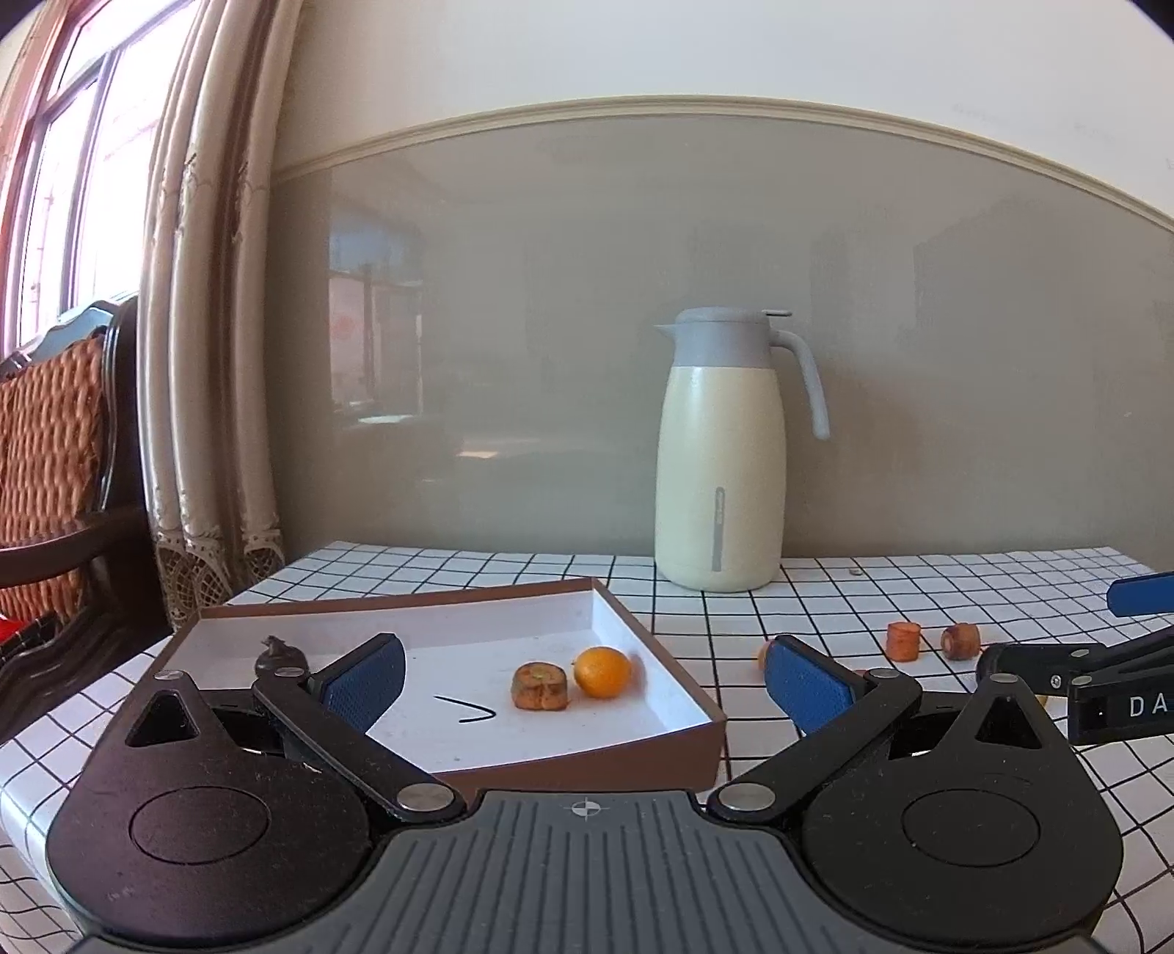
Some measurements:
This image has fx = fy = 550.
Q: Measure the width of the tiny orange fruit at (601, 667) from the image.
Options: 56 mm | 131 mm | 86 mm | 37 mm
A: 37 mm
Q: Along the viewing direction, how far away is the tall cream thermos jug?
Options: 493 mm | 900 mm
A: 493 mm
